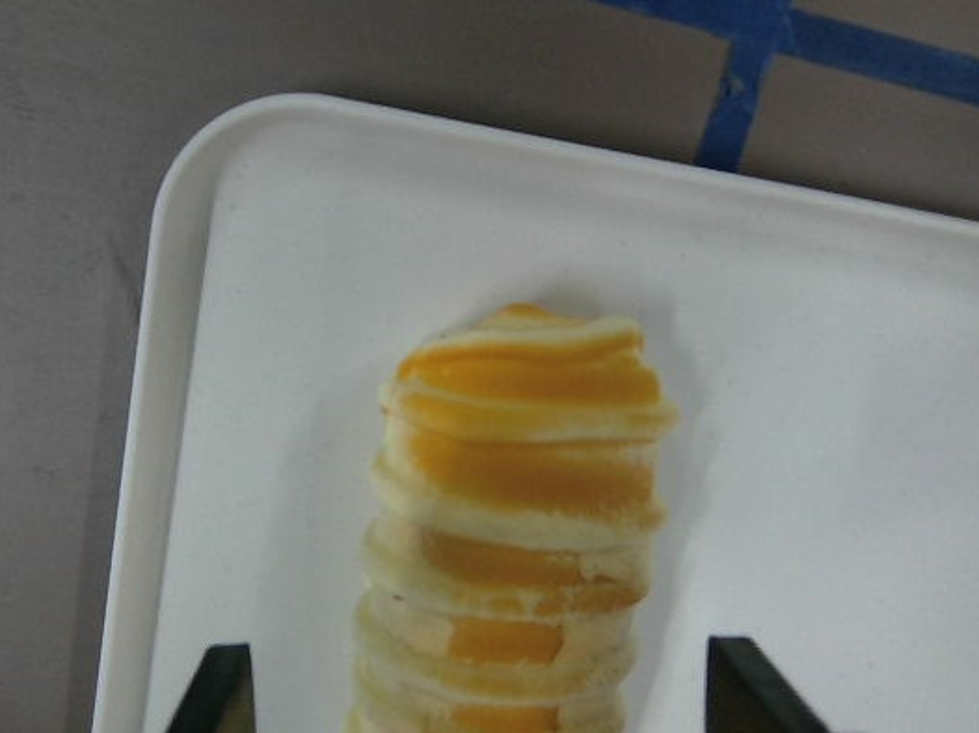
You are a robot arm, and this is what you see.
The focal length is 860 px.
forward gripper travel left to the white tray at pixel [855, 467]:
54 mm
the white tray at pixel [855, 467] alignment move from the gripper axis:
97 mm to the right / 27 mm up
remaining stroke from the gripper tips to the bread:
14 mm
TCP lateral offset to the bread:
8 mm to the right
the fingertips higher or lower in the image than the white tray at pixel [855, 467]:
lower
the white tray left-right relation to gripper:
right
